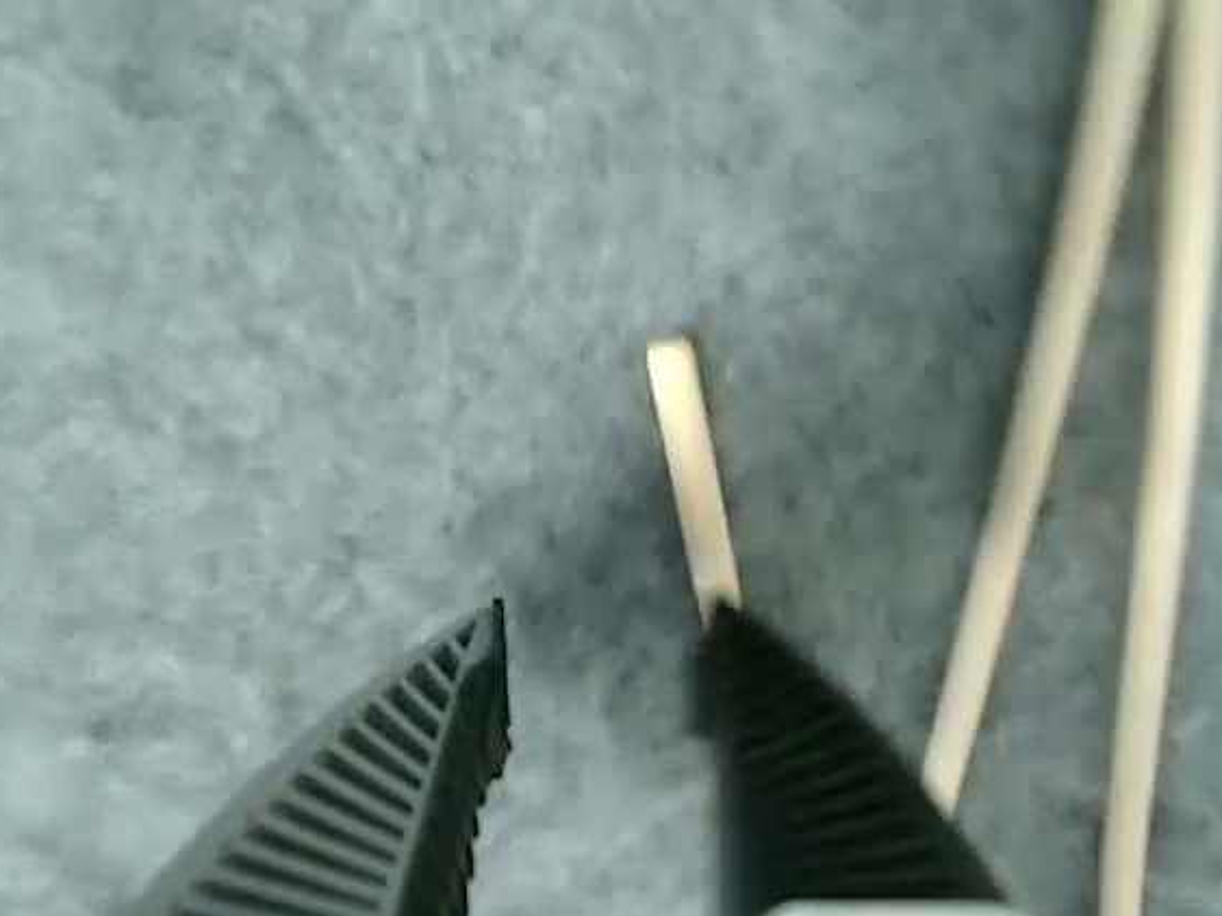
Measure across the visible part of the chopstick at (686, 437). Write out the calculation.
Actual size ≈ 3.5 cm
Endpoints: (667, 340), (719, 604)
Size in pixels = √((719 - 667)² + (604 - 340)²) = 269 px
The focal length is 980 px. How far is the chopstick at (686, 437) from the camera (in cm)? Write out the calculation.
Distance = focal length × actual size / size in pixels = 980 × 3.5 / 269 = 12.8 cm
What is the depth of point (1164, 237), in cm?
12.2
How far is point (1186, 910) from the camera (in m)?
0.161
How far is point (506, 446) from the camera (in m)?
0.125
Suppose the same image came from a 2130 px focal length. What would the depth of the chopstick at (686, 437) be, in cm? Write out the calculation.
Distance = focal length × actual size / size in pixels = 2130 × 3.5 / 269 = 27.7 cm
